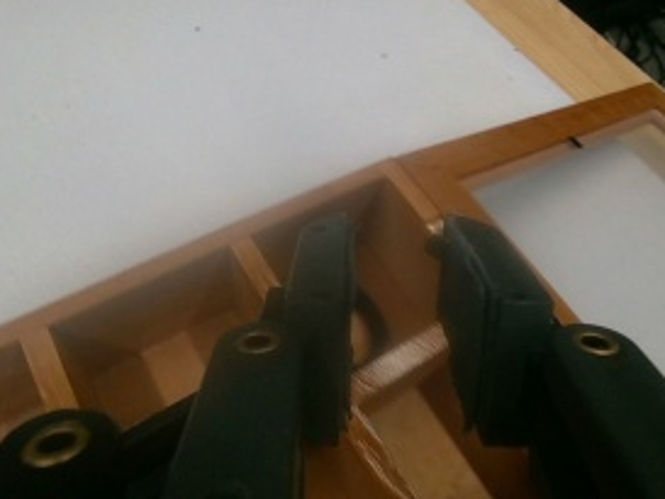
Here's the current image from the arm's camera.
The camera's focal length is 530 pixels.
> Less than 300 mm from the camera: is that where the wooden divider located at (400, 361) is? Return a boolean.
True
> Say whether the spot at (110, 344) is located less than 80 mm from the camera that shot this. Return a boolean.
False
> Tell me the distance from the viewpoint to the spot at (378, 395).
Around 154 mm.
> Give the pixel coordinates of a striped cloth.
I can't find the striped cloth in this picture.
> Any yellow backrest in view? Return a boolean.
False
